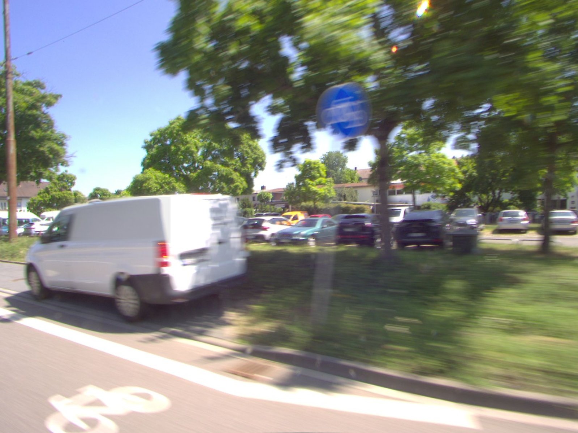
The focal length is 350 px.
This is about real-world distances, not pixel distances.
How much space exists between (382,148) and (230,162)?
421cm

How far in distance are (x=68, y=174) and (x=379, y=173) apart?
70.9m

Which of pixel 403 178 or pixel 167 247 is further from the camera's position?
pixel 403 178

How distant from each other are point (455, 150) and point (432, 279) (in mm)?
10424

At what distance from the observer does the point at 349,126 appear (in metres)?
4.14

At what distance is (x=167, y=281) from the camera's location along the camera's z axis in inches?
200

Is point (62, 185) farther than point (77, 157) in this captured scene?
Yes

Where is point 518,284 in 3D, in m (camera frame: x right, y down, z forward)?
(3.27, 0.93, 4.91)

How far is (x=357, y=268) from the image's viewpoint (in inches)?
259

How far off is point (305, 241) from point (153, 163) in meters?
34.7

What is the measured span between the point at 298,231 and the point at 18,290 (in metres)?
9.58

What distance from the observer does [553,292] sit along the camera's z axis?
433 centimetres

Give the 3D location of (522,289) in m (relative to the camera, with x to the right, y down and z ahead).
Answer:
(3.07, 0.93, 4.54)

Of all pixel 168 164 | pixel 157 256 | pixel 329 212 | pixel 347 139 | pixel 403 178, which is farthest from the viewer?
pixel 168 164

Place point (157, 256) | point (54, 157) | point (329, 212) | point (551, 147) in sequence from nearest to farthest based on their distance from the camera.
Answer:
point (157, 256) < point (551, 147) < point (54, 157) < point (329, 212)

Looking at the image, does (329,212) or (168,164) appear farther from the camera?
(168,164)

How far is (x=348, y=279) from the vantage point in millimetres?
5976

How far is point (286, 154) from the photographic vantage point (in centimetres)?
930

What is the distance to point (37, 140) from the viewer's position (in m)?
16.8

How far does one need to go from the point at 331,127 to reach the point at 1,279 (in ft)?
33.7

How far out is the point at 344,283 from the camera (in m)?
5.84

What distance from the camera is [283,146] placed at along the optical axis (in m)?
8.67

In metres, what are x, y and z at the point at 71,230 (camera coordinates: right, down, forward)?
(-3.88, 0.25, 6.48)
